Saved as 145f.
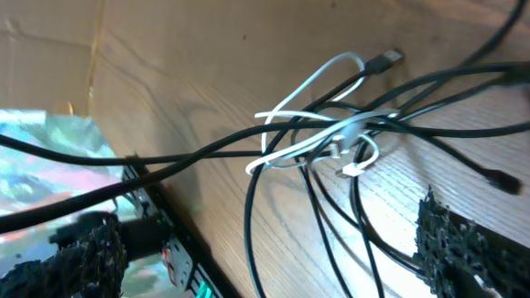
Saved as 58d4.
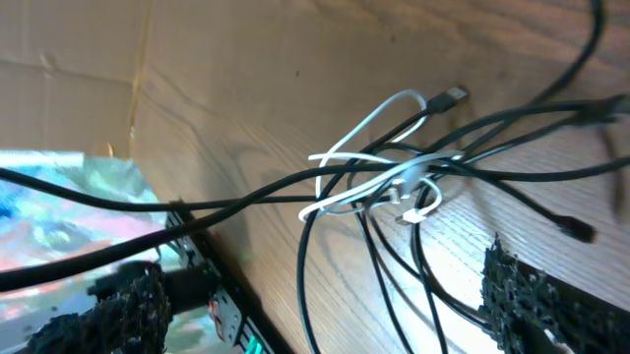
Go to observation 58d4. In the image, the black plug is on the right.
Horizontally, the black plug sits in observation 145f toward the right.
